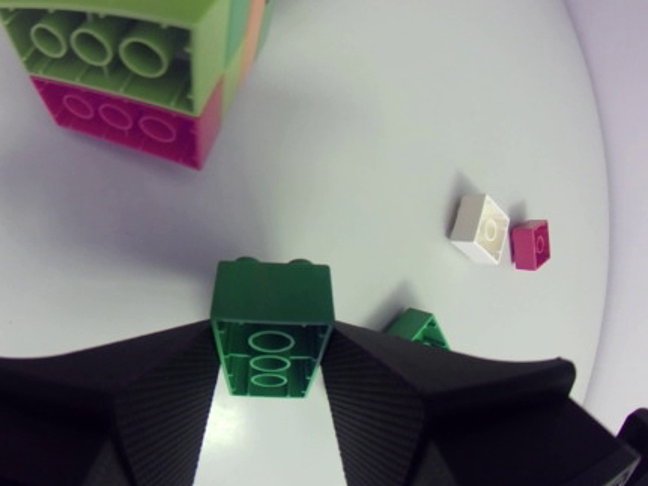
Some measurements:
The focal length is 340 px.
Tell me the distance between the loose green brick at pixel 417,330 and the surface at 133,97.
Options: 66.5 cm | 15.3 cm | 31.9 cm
15.3 cm
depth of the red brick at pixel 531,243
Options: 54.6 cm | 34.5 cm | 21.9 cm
21.9 cm
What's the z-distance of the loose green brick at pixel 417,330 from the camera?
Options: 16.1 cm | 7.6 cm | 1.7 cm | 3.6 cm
16.1 cm
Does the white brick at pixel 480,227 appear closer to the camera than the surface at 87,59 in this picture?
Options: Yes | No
No
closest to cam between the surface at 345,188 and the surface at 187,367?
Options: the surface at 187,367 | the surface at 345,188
the surface at 187,367
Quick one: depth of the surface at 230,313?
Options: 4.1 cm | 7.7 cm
7.7 cm
